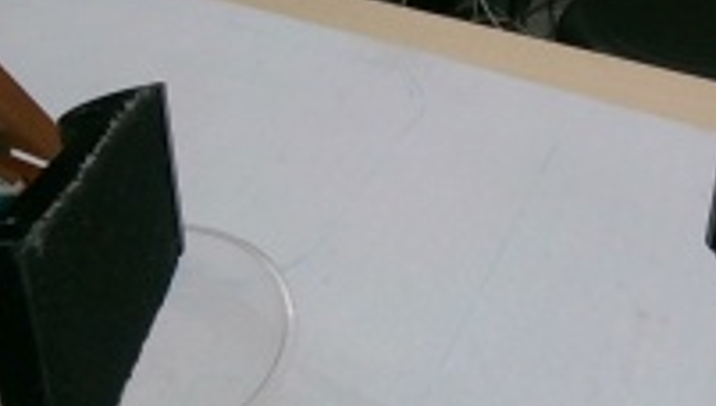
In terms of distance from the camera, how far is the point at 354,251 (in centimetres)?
33.0

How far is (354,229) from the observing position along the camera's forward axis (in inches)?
13.38

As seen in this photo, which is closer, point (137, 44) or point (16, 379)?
point (16, 379)

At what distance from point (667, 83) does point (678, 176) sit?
0.10 m

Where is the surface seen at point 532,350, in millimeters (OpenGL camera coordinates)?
(65, -55, -289)

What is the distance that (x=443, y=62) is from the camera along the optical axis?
442 millimetres

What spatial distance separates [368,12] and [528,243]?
0.796 feet

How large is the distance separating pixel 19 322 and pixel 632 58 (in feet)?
3.01

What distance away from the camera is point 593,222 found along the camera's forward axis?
340 millimetres

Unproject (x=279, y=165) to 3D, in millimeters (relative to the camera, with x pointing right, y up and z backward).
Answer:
(-37, 18, -373)

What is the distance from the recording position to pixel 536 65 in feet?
1.49

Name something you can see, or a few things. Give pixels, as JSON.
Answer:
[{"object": "clear cup", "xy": [147, 372]}]

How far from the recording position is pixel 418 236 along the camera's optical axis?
1.101 ft

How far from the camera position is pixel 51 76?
1.433ft

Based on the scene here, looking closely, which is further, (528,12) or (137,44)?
(528,12)

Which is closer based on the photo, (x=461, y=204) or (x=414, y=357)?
(x=414, y=357)

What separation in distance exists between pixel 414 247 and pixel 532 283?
5.1 cm

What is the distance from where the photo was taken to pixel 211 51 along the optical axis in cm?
45.4
